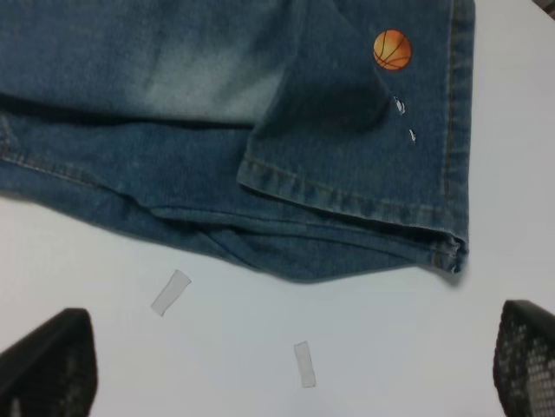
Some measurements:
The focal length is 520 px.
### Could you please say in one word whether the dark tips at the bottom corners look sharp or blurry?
Blurry

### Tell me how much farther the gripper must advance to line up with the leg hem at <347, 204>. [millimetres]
Around 203 mm

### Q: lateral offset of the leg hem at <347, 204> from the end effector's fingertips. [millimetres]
Right 41 mm

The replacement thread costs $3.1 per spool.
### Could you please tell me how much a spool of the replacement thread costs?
The replacement thread costs $3.1 per spool.

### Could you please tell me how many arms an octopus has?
An octopus has eight arms.

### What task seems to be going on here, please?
It looks like a denim garment is being handled or folded on a white surface.

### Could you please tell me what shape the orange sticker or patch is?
It is round, like a basketball.

